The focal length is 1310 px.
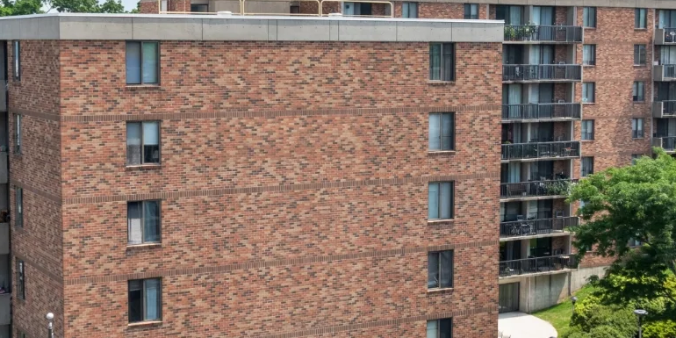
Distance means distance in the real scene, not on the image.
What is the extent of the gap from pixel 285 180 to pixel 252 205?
143cm

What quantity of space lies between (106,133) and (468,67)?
1379cm

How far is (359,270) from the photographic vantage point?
146ft

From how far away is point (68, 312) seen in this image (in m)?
39.2

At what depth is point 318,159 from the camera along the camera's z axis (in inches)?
1700

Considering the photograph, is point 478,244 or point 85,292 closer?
point 85,292

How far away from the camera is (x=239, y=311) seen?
42.1m

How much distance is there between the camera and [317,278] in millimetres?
43483

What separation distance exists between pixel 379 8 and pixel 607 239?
3070 cm

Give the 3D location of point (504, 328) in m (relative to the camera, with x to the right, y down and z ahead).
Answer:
(9.56, 9.16, 74.42)

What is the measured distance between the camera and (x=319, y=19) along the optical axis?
1689 inches

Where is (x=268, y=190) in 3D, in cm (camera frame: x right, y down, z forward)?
(-225, 69, 4231)

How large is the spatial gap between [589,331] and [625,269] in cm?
1500

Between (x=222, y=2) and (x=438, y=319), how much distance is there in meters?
14.1

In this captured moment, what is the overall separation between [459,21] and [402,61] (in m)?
2.51

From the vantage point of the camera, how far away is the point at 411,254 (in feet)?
149

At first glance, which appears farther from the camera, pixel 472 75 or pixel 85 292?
pixel 472 75

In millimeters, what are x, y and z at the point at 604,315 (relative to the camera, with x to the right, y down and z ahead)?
(13305, 7306, 64674)

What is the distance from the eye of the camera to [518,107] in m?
80.1

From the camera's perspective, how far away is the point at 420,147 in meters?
45.5
